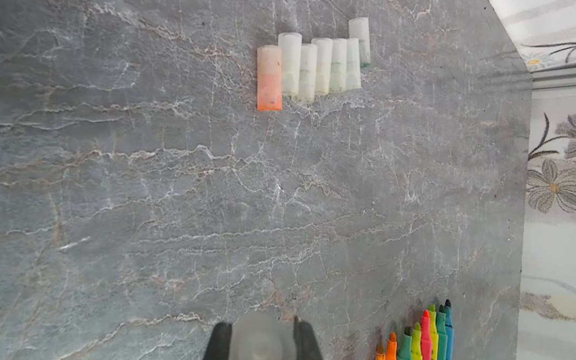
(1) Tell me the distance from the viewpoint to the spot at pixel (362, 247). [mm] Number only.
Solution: 314
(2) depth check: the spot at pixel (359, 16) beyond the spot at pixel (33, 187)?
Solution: Yes.
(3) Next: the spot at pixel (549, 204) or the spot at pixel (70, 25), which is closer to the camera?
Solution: spot at pixel (70, 25)
